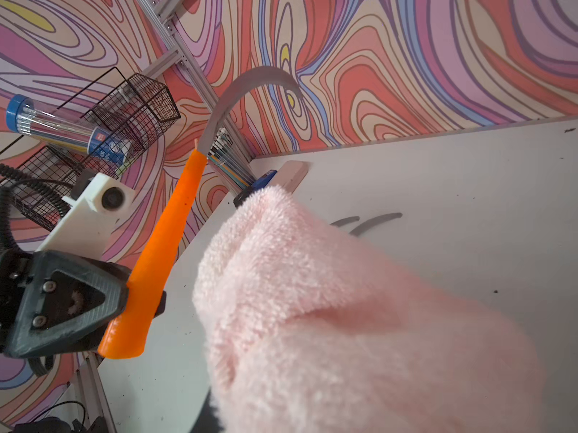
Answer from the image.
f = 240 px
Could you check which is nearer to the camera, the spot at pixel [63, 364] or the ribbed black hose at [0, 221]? ribbed black hose at [0, 221]
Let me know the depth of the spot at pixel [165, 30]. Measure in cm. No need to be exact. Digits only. 63
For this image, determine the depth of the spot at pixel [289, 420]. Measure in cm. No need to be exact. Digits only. 5
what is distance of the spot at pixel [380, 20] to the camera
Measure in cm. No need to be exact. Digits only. 45
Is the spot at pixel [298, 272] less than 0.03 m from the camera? No
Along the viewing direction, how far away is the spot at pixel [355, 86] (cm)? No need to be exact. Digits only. 55
